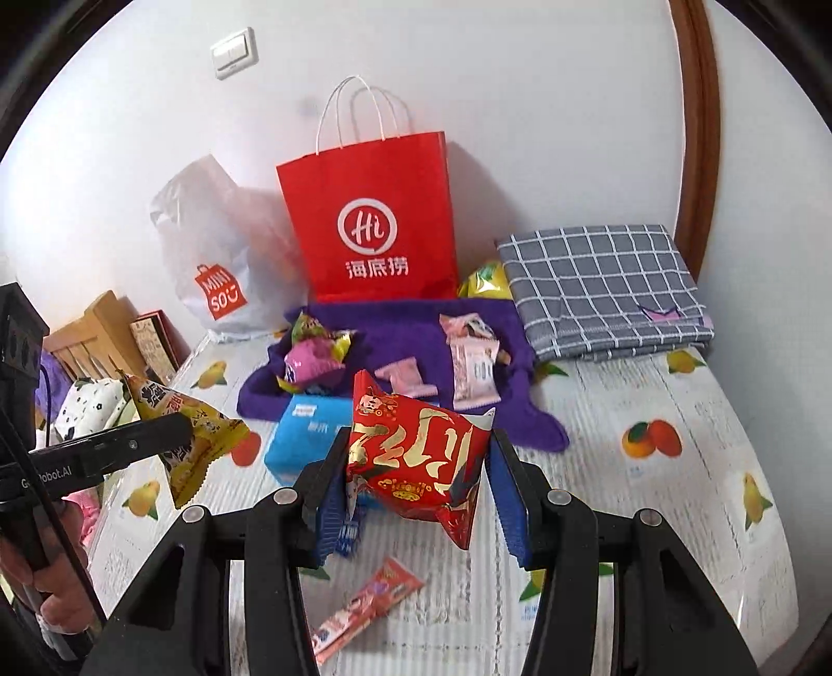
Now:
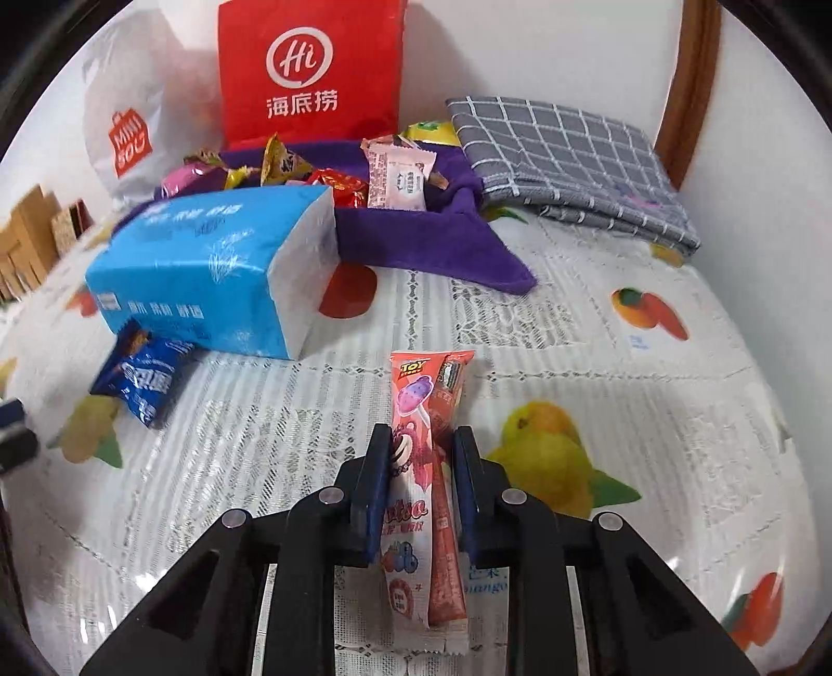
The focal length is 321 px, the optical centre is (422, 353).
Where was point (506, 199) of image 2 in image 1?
[552, 359]
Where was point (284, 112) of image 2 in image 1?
[363, 274]
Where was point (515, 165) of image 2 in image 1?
[556, 321]
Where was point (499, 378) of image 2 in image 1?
hidden
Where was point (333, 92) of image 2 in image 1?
[403, 259]
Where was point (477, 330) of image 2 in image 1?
hidden
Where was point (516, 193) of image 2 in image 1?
[558, 354]
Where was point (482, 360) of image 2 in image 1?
hidden
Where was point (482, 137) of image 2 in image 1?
[530, 291]
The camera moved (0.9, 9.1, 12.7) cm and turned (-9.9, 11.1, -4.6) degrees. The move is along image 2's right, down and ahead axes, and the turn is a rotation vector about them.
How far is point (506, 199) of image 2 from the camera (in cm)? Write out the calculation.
In image 1: (552, 359)
Lens distortion: too large to triangulate
Depth ≈ 26.3 cm
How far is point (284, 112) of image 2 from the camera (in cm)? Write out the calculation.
In image 1: (363, 274)
Lens distortion: too large to triangulate
Depth ≈ 28.0 cm
